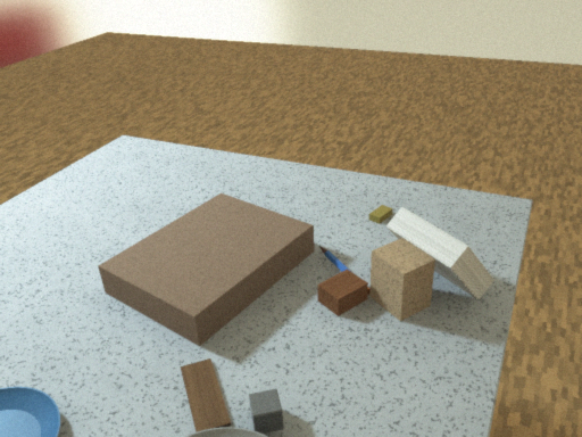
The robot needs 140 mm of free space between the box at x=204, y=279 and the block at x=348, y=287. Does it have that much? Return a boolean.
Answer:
false
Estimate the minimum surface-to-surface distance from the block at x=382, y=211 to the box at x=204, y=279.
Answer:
roughly 122 mm
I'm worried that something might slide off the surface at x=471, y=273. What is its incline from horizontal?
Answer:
roughly 90 deg
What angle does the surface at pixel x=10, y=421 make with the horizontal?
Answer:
roughly 0 deg
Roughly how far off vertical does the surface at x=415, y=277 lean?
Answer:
roughly 0 deg
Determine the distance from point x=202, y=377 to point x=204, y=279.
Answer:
roughly 129 mm
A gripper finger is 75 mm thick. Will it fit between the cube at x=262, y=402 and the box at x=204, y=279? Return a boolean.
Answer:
true
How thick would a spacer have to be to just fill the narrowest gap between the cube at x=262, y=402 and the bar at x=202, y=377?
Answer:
roughly 22 mm
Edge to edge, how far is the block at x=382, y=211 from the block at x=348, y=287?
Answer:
roughly 163 mm
